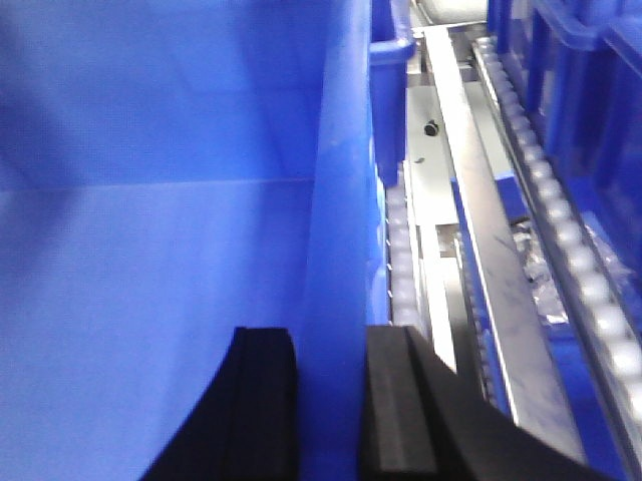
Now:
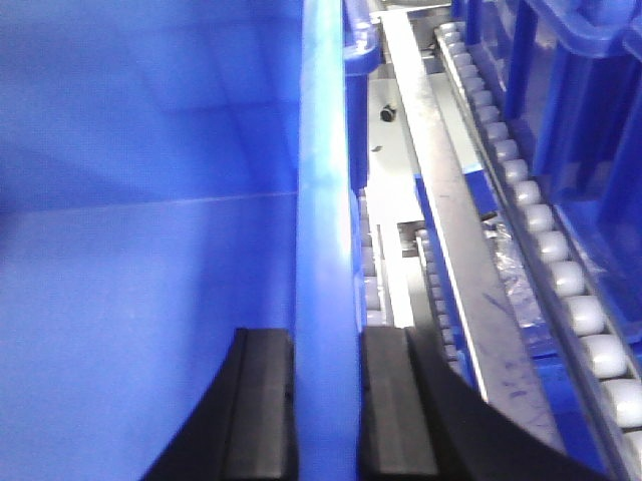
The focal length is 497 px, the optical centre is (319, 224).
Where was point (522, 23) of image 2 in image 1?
[536, 29]
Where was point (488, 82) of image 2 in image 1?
[514, 85]
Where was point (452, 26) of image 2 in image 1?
[487, 40]
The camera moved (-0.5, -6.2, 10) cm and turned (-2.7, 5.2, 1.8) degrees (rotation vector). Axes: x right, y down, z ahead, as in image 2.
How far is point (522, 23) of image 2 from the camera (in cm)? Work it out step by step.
In image 1: (536, 29)
Lens distortion: small
Corrected for the turn = (536, 29) rotated by (2.7, -5.2, -1.8) degrees = (481, 3)
Shift in x = 481 - 522 = -41 px
Pixels from centre = 481 - 319 = 162 px
Depth = (focal length · move right - pixels from centre · move ahead) / shift = (497 · (-0.5) - 162 · 10) / (-41) = (-248.5 - 1620) / (-41) = -1868.5 / (-41) = 45.6 cm
